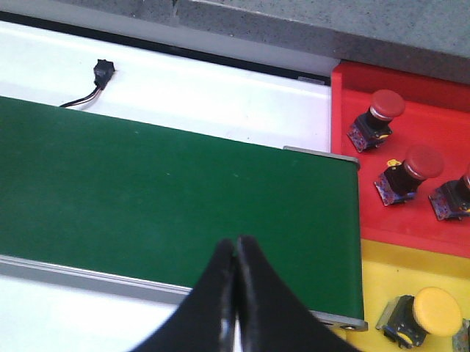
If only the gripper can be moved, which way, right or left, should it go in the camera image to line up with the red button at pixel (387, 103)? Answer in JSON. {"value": "right"}
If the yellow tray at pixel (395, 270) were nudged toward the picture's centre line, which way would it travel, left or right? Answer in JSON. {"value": "left"}
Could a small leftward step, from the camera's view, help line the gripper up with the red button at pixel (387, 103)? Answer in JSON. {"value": "no"}
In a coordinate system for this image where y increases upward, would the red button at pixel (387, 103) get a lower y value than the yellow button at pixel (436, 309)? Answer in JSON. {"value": "no"}
